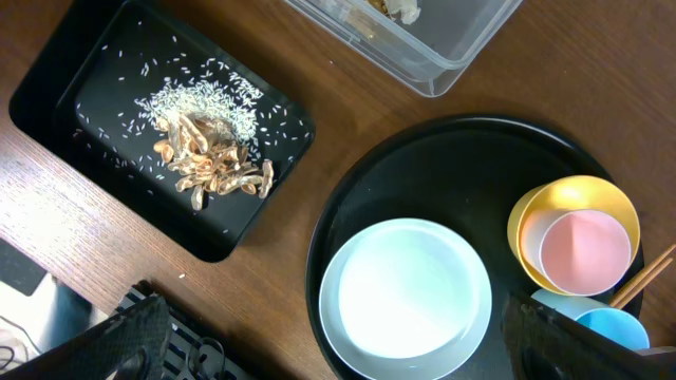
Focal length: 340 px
**Question:** How far does the hand need to go straight ahead to be even with the shallow black rectangular tray at (71, 99)?
(a) 8 cm
(b) 31 cm
(c) 16 cm
**Answer:** b

**Question:** How far does the hand need to go straight ahead to be even with the small black tray at (449, 174)?
(a) 10 cm
(b) 17 cm
(c) 6 cm
(d) 28 cm
**Answer:** d

**Question:** what's the side-to-side gap from the fingers to the small black tray at (449, 174)
(a) left 12 cm
(b) right 12 cm
**Answer:** b

**Question:** Give me the side offset to the shallow black rectangular tray at (71, 99), measured from the fingertips.
(a) right 30 cm
(b) left 30 cm
**Answer:** b

